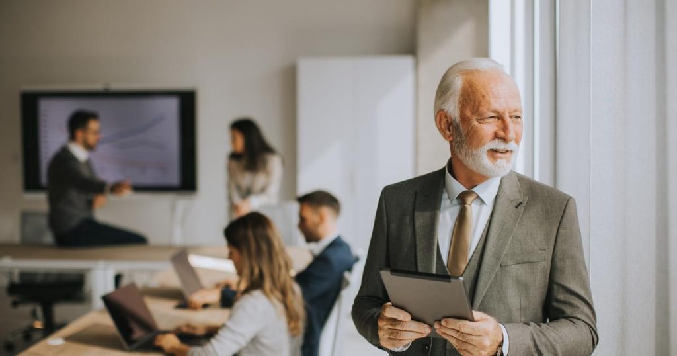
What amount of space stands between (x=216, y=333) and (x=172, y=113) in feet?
16.0

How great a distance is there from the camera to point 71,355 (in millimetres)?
2398

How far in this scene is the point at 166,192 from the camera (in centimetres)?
699

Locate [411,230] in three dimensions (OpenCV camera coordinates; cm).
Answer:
(17, 12, 150)

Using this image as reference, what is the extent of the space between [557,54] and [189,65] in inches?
216

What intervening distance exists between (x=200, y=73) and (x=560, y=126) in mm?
5504

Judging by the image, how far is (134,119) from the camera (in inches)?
276

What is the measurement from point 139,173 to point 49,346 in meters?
4.72

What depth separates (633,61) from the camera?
58.4 inches

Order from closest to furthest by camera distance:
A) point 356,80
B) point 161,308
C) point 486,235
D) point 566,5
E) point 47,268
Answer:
point 486,235 → point 566,5 → point 161,308 → point 47,268 → point 356,80

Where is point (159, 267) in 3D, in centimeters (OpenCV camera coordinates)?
(-124, 62, 452)

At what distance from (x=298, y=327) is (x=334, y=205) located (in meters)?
0.84

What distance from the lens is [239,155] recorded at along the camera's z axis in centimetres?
509

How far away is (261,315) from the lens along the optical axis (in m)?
2.43

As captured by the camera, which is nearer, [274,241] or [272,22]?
[274,241]

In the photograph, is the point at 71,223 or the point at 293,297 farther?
the point at 71,223

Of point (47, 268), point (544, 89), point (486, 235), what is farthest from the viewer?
point (47, 268)

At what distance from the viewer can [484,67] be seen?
1.41 metres

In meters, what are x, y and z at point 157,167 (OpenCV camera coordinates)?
(-1.95, -0.12, 7.04)

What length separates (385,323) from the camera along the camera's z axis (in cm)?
138

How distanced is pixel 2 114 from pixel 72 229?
3.04 metres

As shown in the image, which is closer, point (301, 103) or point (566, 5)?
point (566, 5)

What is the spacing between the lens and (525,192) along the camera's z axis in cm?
146
